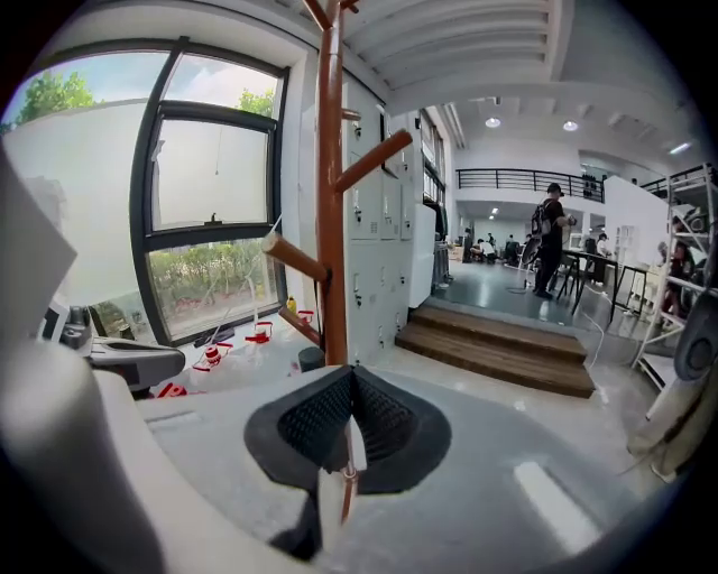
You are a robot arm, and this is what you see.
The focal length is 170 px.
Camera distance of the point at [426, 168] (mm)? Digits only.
3544
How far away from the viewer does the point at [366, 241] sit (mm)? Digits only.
914
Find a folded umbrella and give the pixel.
not in the image
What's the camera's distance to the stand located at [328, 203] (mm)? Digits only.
171
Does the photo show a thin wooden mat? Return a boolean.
false
